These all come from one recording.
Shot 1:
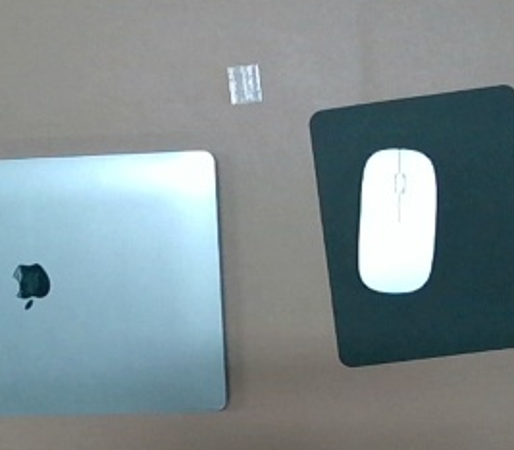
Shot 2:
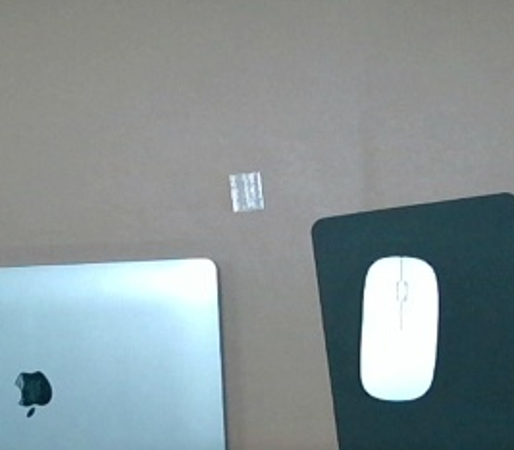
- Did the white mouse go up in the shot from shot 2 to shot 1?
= yes
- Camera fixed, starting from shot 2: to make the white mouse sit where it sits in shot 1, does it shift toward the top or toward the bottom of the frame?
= toward the top
